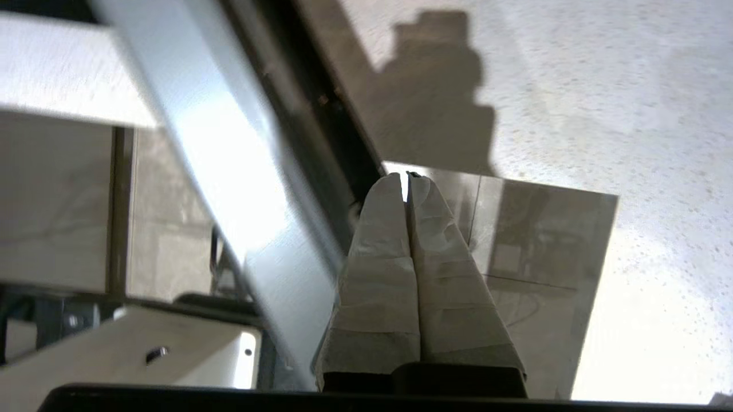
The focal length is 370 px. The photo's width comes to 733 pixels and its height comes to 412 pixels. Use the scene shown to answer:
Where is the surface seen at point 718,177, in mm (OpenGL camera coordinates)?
(342, 28, -351)

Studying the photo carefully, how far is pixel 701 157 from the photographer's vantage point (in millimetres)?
349

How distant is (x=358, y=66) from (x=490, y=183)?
0.594 ft

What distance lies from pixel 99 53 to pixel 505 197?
18.52 inches

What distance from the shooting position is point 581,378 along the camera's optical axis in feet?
1.30

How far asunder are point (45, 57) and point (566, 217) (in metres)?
0.60

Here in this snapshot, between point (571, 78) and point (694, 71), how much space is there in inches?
4.31

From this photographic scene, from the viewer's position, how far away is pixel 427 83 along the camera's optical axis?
367 mm

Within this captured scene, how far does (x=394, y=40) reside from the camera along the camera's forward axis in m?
0.36

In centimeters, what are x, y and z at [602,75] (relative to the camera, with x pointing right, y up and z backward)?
(22.6, 12.6, -34.6)

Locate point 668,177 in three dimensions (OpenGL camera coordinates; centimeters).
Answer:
(29.6, 2.9, -35.5)

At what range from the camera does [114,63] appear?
402mm

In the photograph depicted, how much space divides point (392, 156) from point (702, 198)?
0.31 metres

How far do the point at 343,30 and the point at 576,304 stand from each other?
37.6 centimetres

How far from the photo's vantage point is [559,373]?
1.320 feet

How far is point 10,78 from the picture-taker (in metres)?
0.42

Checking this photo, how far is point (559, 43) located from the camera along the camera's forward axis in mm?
346

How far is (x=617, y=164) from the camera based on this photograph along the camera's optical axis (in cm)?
35.8
